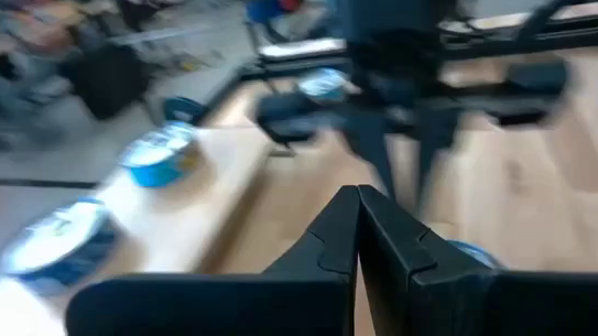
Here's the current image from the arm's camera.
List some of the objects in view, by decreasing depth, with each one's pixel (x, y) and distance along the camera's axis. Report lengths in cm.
1. blue tin can: [162, 158], 38.7 cm
2. blue tin can: [60, 249], 29.9 cm

